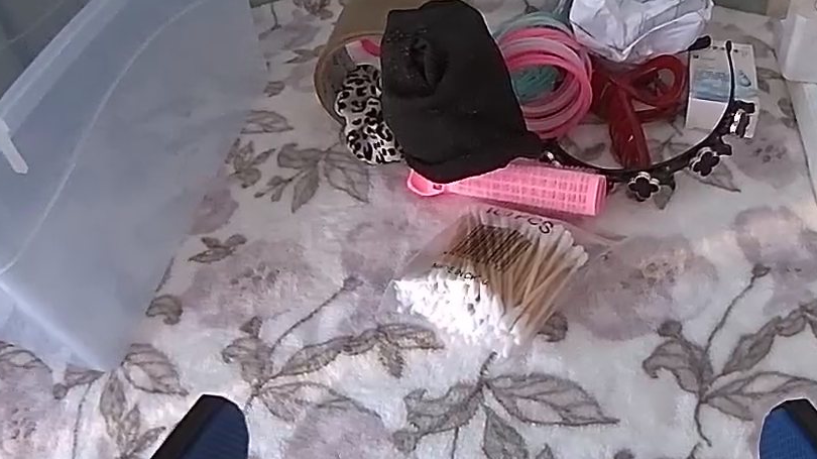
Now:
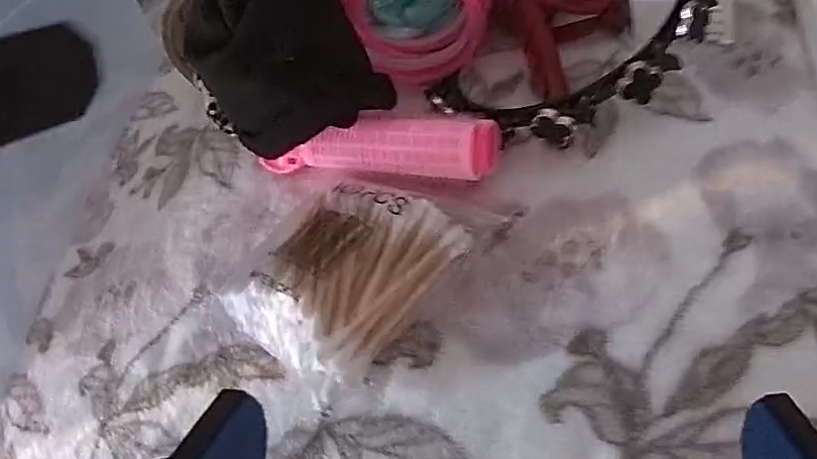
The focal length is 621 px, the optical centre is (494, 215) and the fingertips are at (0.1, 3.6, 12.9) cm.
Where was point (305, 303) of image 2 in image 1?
[488, 290]
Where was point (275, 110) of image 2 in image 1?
[458, 149]
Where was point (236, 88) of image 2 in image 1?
[427, 127]
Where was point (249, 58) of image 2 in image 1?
[445, 106]
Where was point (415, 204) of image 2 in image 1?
[555, 227]
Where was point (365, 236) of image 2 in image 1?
[525, 247]
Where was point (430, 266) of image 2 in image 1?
[564, 272]
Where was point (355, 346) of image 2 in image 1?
[525, 321]
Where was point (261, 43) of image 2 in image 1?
[456, 98]
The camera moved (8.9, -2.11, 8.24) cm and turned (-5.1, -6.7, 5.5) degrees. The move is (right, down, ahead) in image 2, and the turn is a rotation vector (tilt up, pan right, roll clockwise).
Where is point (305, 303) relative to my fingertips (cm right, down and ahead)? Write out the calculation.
Same point in image 1: (488, 290)
Lens distortion: small
With the camera's turn undone = (488, 290) rotated by (5.1, 6.7, -5.5) degrees = (565, 231)
Parallax in x = 565 - 305 = 260 px
Pixels from centre = 565 - 494 = 71 px
Depth = (focal length × move right - pixels from centre × move ahead) / parallax = (621 × 8.9 - 71 × 8.24) / 260 = (5526.9 - 585.04) / 260 = 4941.86 / 260 = 19.0 cm
Right of the camera ≈ -6.0 cm
Down from the camera ≈ 2.8 cm
From the fingertips = (right, down, depth) - fingertips = (-6.0, 2.8, 19.0) - (0.1, 3.6, 12.9) = (-6.1, -0.8, 6.1) cm
Between the fingers? no
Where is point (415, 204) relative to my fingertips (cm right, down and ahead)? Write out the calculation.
Same point in image 1: (555, 227)
Lens distortion: small
With the camera's turn undone = (555, 227) rotated by (5.1, 6.7, -5.5) degrees = (628, 162)
Parallax in x = 628 - 415 = 213 px
Pixels from centre = 628 - 494 = 134 px
Depth = (focal length × move right - pixels from centre × move ahead) / parallax = (621 × 8.9 - 134 × 8.24) / 213 = (5526.9 - 1104.16) / 213 = 4422.74 / 213 = 20.8 cm
Right of the camera = (x - centre x) × depth / focal length = (415 - 494) × 20.8 / 621 = -2.6 cm
Down from the camera = (y - centre y) × depth / focal length = (204 - 215) × 20.8 / 621 = -0.4 cm
From the fingertips = (right, down, depth) - fingertips = (-2.6, -0.4, 20.8) - (0.1, 3.6, 12.9) = (-2.7, -4.0, 7.9) cm
Between the fingers? no
